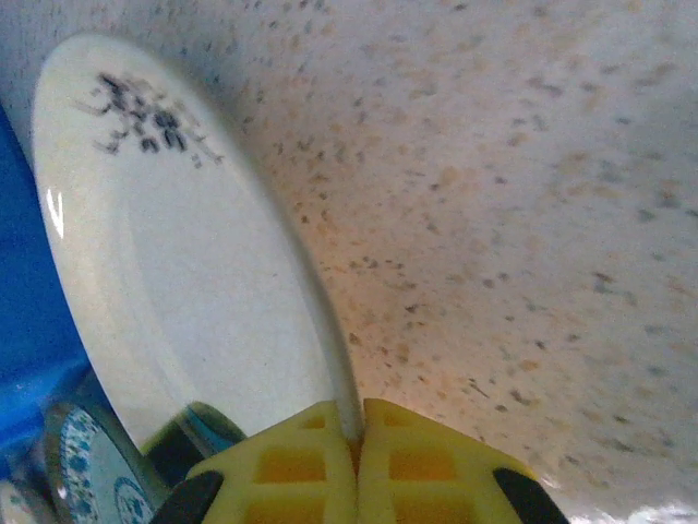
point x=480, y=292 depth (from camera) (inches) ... 3.3
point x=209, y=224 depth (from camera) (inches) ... 4.9
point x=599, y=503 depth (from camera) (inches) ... 3.1
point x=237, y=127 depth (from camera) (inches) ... 4.5
